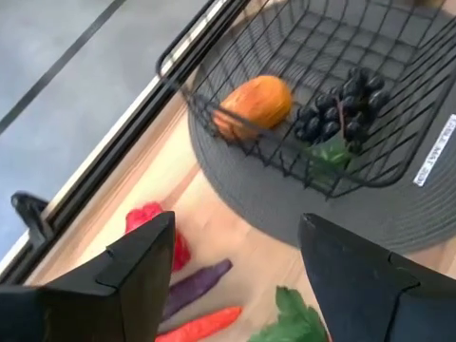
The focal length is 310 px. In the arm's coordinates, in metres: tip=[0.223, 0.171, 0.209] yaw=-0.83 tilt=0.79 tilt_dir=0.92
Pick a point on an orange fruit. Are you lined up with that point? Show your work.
Orange fruit: at (256, 103)
Where the gripper would land if it went straight down: (264, 281)
Gap right in the picture ≈ 0.004 m
Gap up in the picture ≈ 0.173 m
Picture right, in the arm's axes = (cos(yaw), sin(yaw)) = (cos(-0.83), sin(-0.83)) = (0.675, -0.738)
Picture up, in the arm's axes = (-sin(yaw), cos(yaw)) = (0.738, 0.675)
Move = gap right · picture right + gap up · picture up = 0.004 · (0.675, -0.738) + 0.173 · (0.738, 0.675) = (0.130, 0.114) m
Goal = tip + move = (0.223, 0.171) + (0.130, 0.114) = (0.353, 0.285) m
Distance to move = √(0.130² + 0.114²) = 0.173 m
Lined up (within 0.02 m)? 0.173 ≥ 0.02, so no
